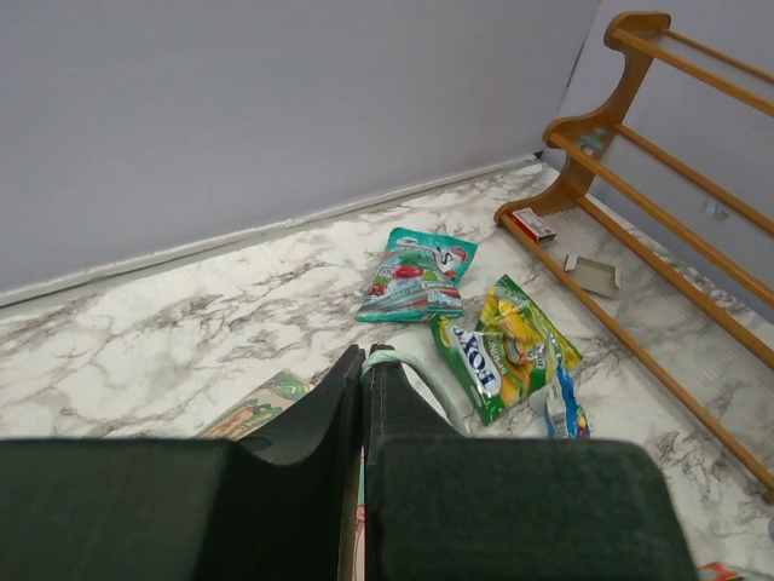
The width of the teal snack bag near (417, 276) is 10.1 centimeters.
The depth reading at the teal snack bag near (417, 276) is 58.0 centimeters.
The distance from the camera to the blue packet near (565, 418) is 47.9 centimeters.
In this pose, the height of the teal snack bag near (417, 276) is 5.3 centimeters.
